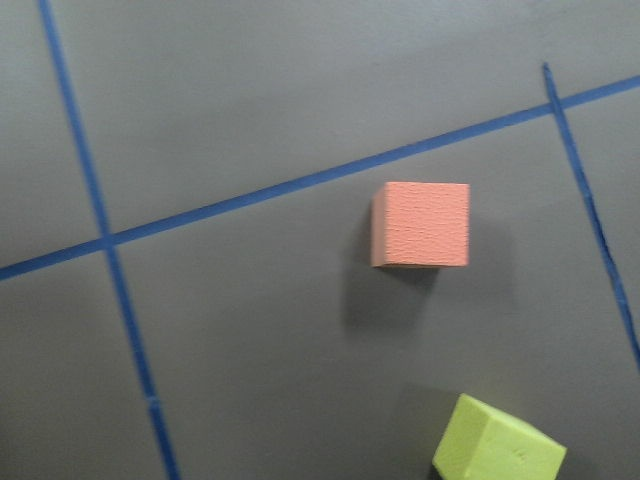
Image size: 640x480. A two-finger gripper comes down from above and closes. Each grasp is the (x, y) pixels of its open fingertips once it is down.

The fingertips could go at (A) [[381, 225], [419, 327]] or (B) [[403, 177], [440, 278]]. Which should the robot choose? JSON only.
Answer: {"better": "B", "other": "finger_hits_object"}

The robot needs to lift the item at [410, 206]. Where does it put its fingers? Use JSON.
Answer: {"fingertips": [[415, 278], [417, 177]]}

